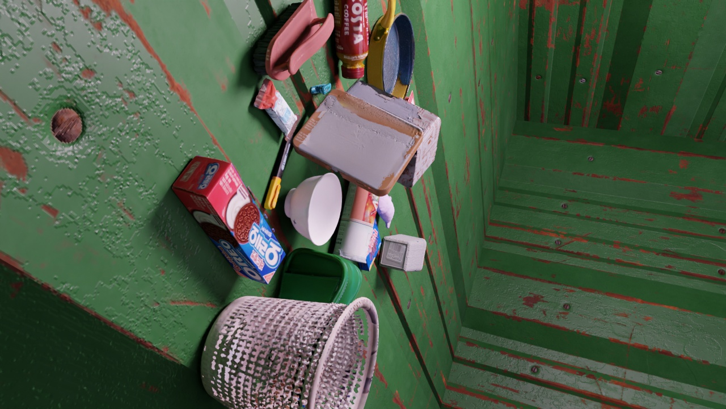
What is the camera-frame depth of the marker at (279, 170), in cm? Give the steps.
Edges: (287, 138), (268, 210)
Actual size across the view ~ 11.3 cm
Size in pixels = sqrt((287 - 268)**2 + (210 - 138)**2) = 74 px
Focal length ~ 520 px
Distance = focal length * actual size / size in pixels = 520 * 11.3 / 74 = 79.4 cm
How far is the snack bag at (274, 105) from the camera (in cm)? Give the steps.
Edges: (258, 89), (295, 128)
Actual size across the view ~ 7.9 cm
Size in pixels = sqrt((295 - 258)**2 + (128 - 89)**2) = 54 px
Distance = focal length * actual size / size in pixels = 520 * 7.9 / 54 = 76.1 cm
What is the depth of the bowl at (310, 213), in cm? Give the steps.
Edges: (316, 175), (316, 245)
Actual size across the view ~ 11.4 cm
Size in pixels = 245 - 175 = 70 px
Distance = focal length * actual size / size in pixels = 520 * 11.4 / 70 = 84.7 cm
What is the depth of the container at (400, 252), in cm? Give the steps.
Edges: (380, 252), (425, 252)
Actual size across the view ~ 11.7 cm
Size in pixels = 425 - 380 = 45 px
Distance = focal length * actual size / size in pixels = 520 * 11.7 / 45 = 135.2 cm
